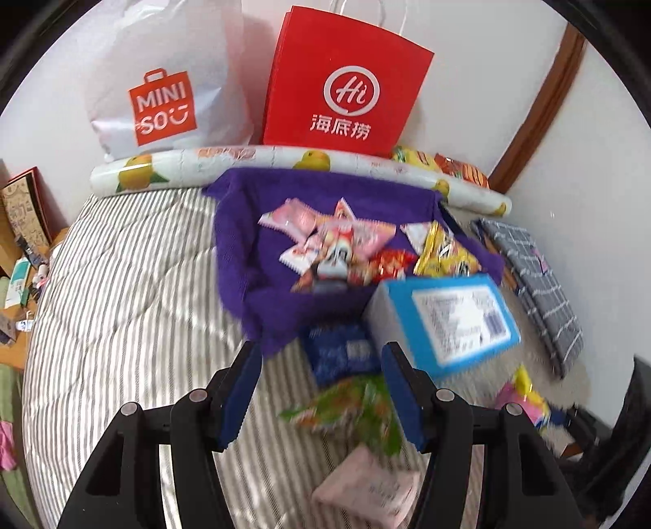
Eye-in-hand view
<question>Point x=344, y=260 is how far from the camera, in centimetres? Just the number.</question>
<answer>20.1</answer>
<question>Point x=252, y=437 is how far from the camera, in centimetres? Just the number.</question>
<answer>15.1</answer>
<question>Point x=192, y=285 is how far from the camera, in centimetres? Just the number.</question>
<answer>21.7</answer>
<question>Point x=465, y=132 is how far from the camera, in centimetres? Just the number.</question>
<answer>47.5</answer>
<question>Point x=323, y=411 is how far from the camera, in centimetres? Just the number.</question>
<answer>14.7</answer>
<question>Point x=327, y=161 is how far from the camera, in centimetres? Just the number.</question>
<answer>32.2</answer>
